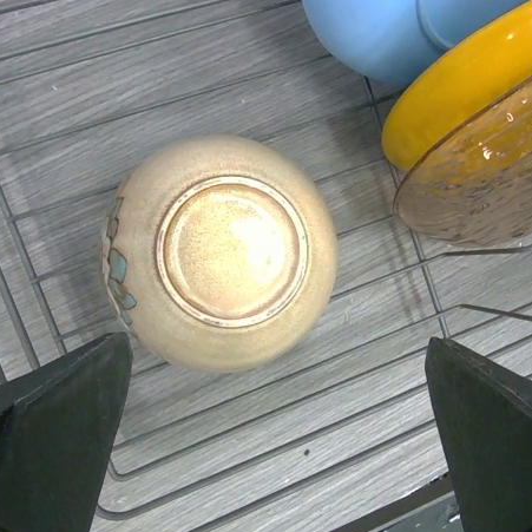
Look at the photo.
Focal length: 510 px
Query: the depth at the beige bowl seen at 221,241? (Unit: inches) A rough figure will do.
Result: 8in
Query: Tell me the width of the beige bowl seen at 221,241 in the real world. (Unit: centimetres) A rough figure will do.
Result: 9cm
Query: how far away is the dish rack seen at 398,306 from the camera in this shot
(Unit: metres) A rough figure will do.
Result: 0.30m
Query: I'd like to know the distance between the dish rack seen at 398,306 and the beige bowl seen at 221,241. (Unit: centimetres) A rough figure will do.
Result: 14cm
